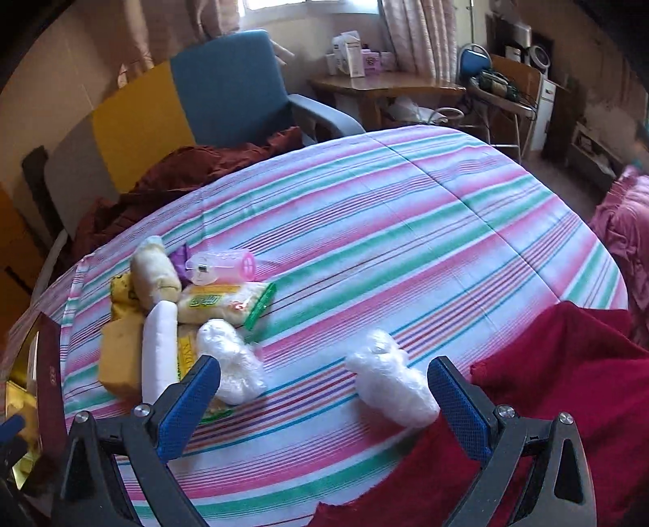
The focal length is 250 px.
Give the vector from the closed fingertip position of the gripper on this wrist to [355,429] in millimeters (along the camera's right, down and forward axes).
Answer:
(22, 67, 27)

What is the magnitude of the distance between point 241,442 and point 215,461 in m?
0.031

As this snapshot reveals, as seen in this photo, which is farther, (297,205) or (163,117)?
(163,117)

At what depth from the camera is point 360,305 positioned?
0.714 ft

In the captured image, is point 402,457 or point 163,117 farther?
point 163,117

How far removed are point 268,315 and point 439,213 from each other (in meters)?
0.229

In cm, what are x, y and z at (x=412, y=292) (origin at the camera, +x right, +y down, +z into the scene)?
(8.1, 0.7, 21.7)

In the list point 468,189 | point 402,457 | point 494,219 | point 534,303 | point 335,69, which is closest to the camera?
point 402,457

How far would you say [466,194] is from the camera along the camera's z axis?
0.288 m

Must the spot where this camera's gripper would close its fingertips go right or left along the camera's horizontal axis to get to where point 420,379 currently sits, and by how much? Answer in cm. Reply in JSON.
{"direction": "right", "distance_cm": 5.8}

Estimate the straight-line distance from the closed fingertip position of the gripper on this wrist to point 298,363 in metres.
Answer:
0.073

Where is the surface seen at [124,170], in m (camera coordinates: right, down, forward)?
(-0.754, -0.435, 0.649)

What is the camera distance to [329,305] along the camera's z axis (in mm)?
222

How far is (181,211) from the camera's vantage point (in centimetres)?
36.2

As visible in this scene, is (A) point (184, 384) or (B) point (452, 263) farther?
(B) point (452, 263)

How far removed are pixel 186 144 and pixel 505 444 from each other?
3.347 feet

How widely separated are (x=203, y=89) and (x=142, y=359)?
0.907 meters

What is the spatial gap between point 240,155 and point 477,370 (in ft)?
1.867

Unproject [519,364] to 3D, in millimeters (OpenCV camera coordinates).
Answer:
(147, 60, 138)

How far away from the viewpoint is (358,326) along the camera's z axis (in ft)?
0.675

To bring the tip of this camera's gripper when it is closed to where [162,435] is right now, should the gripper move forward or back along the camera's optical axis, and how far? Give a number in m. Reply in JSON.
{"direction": "back", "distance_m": 0.073}

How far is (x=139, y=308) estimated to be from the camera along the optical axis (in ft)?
0.684

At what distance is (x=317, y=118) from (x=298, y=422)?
704 millimetres

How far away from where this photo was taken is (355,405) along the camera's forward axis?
0.167 meters

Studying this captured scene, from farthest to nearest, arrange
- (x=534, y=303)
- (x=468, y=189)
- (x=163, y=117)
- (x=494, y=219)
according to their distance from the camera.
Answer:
(x=163, y=117) > (x=468, y=189) > (x=494, y=219) > (x=534, y=303)

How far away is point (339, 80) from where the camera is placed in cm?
78.9

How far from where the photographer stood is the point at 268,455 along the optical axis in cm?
15.1
